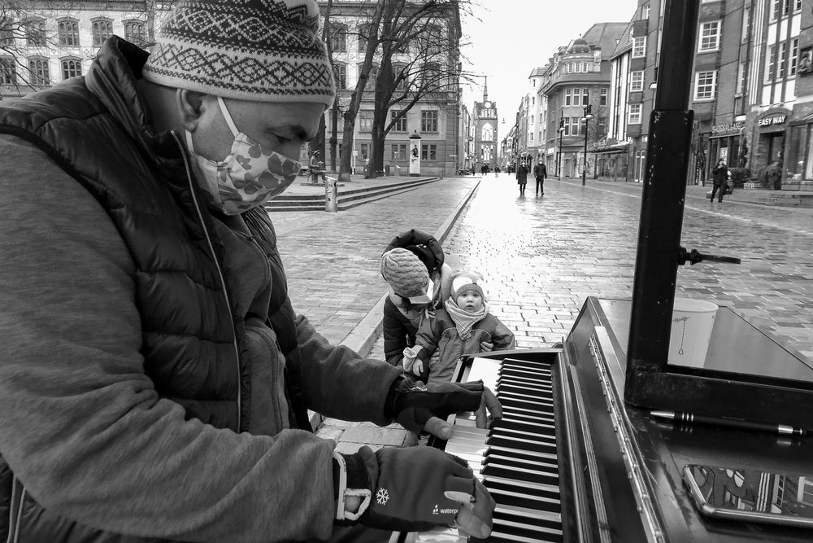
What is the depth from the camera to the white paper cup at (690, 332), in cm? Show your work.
Opposite edges: (696, 299), (688, 366)
Actual span across the view ≈ 20.2 cm
Span in the image = sqrt((696 - 688)^2 + (366 - 299)^2) = 67 px
Focal length ≈ 590 px
Distance from the camera = focal length * actual span / span in the image = 590 * 20.2 / 67 = 177.9 cm
